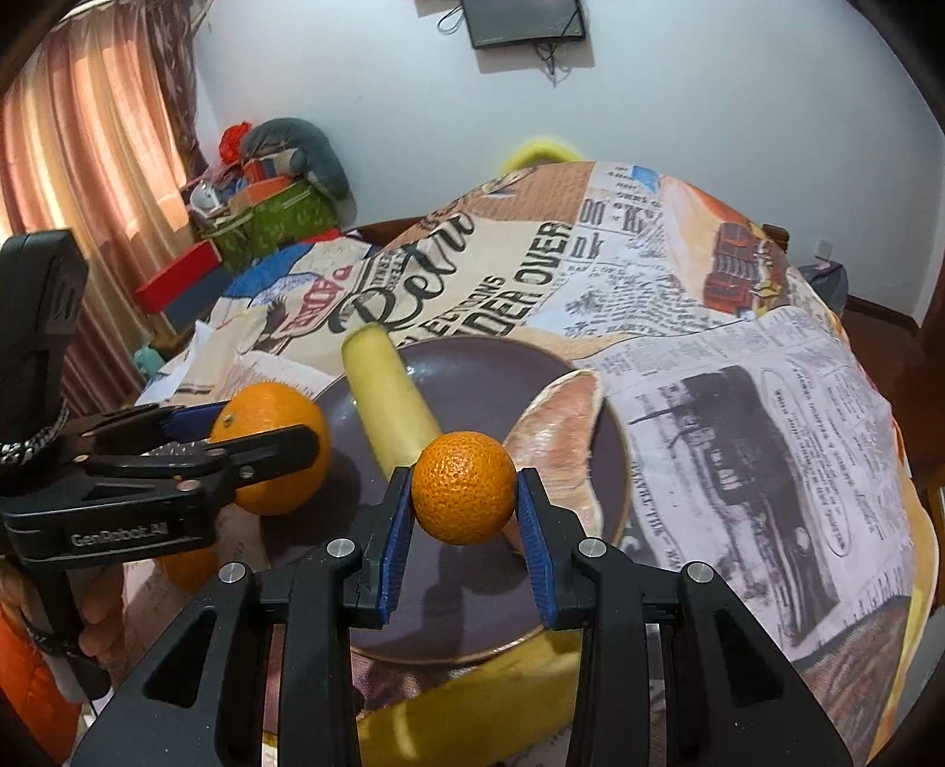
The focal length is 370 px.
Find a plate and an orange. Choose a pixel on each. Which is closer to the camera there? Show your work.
Plate: pixel (467, 605), depth ≈ 13.3 cm
Orange: pixel (464, 475), depth ≈ 10.2 cm
Compare the depths: 10.2 < 13.3
Closer to the camera: orange
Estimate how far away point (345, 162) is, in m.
1.35
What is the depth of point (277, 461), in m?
0.12
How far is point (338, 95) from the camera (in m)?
1.10
